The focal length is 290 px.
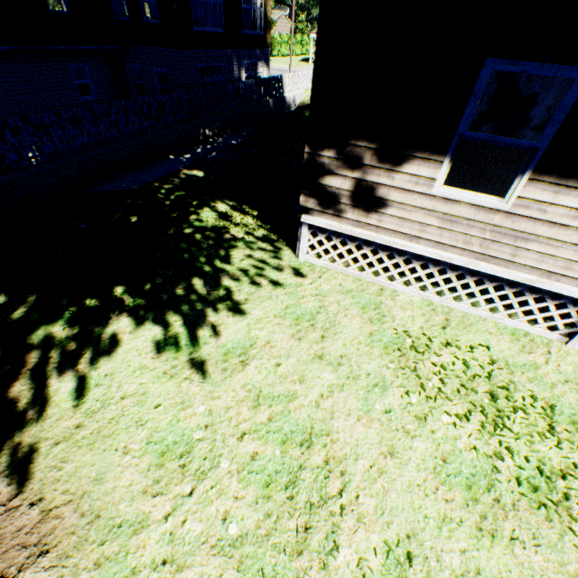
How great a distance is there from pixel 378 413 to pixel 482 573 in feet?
5.33

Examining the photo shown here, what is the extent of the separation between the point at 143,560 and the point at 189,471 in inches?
29.2

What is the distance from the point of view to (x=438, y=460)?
3.40m

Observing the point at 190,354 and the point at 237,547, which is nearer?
the point at 237,547

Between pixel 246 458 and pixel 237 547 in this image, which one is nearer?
pixel 237 547

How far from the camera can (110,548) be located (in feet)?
8.68

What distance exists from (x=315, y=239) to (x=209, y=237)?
2.50 m

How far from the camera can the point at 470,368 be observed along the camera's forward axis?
439 centimetres

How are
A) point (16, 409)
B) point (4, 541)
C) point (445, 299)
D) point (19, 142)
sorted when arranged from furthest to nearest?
1. point (19, 142)
2. point (445, 299)
3. point (16, 409)
4. point (4, 541)

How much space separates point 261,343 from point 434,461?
2673 millimetres

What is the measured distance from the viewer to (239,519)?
2.86 meters

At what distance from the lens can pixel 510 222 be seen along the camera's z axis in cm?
416

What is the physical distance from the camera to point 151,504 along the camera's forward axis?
9.53 feet

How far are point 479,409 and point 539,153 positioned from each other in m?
3.37

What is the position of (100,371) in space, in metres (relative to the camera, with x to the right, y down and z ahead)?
(-2.57, 1.13, 3.95)

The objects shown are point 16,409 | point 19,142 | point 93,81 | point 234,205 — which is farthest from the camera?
point 93,81

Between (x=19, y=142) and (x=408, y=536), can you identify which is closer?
(x=408, y=536)

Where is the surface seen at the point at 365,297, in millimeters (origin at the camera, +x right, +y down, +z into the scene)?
(1437, 162, 5441)

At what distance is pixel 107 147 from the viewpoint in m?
10.6

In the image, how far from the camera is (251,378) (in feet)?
13.2

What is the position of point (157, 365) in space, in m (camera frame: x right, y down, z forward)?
(-1.85, 1.08, 4.08)

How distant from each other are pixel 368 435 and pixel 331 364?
1062mm

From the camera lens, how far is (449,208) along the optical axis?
4.38 meters
